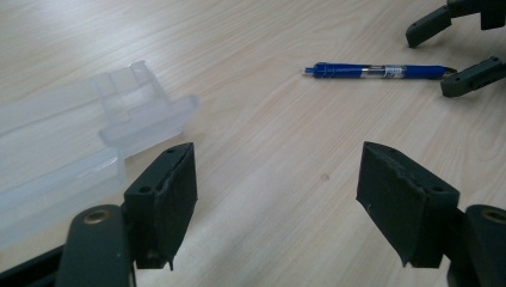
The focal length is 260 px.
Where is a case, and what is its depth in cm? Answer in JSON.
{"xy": [90, 138], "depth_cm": 19.1}
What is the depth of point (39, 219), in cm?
15.3
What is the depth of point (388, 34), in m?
0.29
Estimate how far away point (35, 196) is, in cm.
15.1
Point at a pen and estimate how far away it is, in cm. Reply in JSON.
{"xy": [376, 71], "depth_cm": 23.7}
